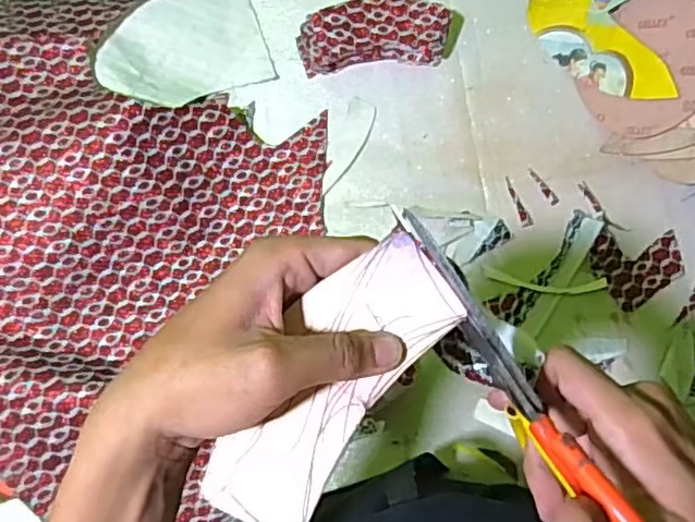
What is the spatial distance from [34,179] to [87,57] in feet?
0.452

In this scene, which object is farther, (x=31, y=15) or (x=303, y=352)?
(x=31, y=15)

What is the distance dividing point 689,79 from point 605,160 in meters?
0.109

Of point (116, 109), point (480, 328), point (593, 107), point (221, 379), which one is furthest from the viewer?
point (593, 107)

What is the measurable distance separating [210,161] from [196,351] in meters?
0.440

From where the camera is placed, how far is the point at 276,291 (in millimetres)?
276

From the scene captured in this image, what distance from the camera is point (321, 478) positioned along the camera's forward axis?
276mm

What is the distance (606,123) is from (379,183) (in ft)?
0.809

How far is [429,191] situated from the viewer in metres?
0.686

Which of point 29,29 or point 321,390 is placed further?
point 29,29

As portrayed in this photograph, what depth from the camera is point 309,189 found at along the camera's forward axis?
2.239 feet

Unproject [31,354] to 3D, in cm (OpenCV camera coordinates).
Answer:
(-29.1, 8.6, 61.1)

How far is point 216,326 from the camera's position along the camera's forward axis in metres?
0.265

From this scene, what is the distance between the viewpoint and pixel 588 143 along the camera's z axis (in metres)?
0.682

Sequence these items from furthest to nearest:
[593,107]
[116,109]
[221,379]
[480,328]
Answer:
[593,107] → [116,109] → [480,328] → [221,379]

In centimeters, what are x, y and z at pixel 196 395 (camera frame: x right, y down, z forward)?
(-5.8, 5.1, 25.3)

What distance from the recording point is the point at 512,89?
704 mm

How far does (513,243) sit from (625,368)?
0.538ft

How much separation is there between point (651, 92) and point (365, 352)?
0.520 m

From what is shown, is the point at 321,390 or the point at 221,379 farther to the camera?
the point at 321,390

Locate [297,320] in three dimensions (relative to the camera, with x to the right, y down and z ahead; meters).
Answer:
(-0.022, 0.026, 0.288)

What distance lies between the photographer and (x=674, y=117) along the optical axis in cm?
63.6

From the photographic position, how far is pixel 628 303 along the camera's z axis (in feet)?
2.157
